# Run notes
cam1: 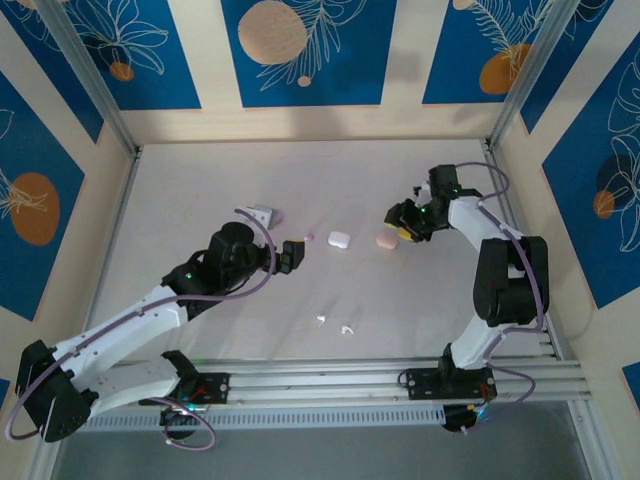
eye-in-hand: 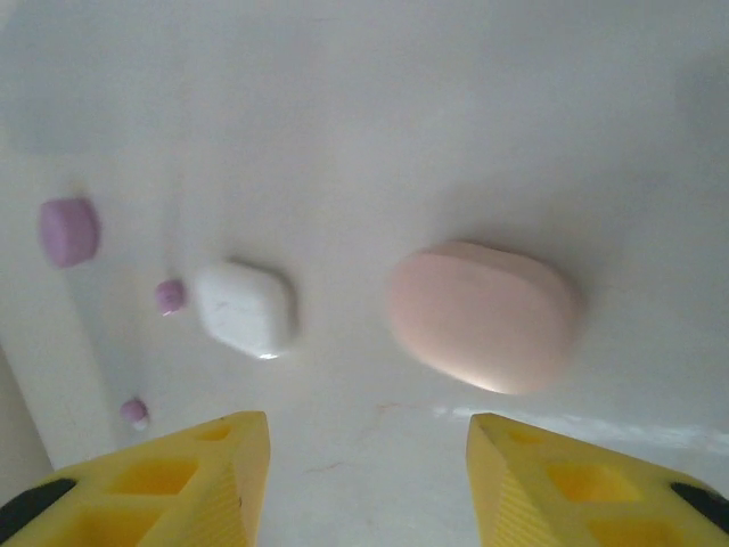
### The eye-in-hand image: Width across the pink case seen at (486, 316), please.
about 5.9 cm

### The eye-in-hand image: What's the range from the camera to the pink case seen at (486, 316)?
about 13.2 cm

